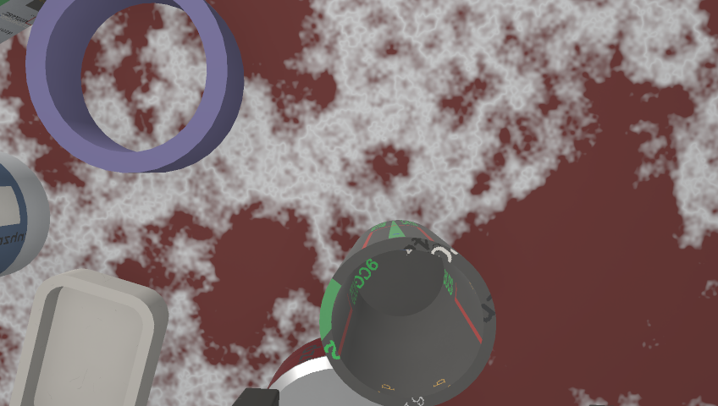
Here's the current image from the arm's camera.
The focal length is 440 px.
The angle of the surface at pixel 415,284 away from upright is 90°.
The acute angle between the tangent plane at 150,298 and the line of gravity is 0°.
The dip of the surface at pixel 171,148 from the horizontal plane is 0°.
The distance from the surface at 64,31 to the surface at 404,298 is 0.208 m.
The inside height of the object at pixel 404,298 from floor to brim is 0.076 m.
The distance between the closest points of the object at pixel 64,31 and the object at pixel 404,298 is 0.084 m.
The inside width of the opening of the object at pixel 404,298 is 0.051 m.
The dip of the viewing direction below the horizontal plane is 85°.
